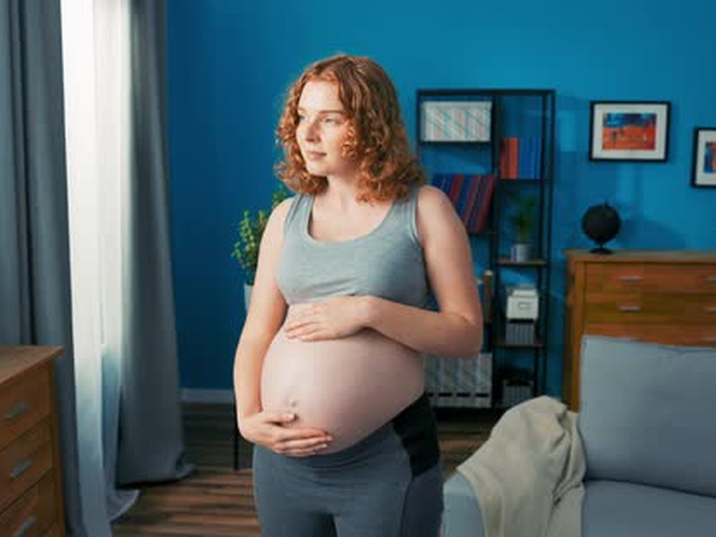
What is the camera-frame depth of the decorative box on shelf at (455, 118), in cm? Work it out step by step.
Edges: (419, 122), (491, 122)
Actual size across the line of sight: about 37.1 cm
Size in the image = 491 - 419 = 72 px
Focal length: about 800 px
Depth = focal length * actual size / size in the image = 800 * 37.1 / 72 = 412.2 cm
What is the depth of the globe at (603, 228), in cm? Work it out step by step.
Edges: (604, 202), (604, 254)
Actual size across the line of sight: about 27.0 cm
Size in the image = 254 - 202 = 52 px
Depth = focal length * actual size / size in the image = 800 * 27.0 / 52 = 415.4 cm
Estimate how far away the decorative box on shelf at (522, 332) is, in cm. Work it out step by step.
Edges: (504, 333), (536, 333)
Actual size across the line of sight: about 17.0 cm
Size in the image = 536 - 504 = 32 px
Depth = focal length * actual size / size in the image = 800 * 17.0 / 32 = 425.0 cm
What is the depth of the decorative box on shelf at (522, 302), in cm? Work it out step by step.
Edges: (505, 304), (539, 304)
Actual size across the line of sight: about 17.6 cm
Size in the image = 539 - 505 = 34 px
Depth = focal length * actual size / size in the image = 800 * 17.6 / 34 = 414.1 cm
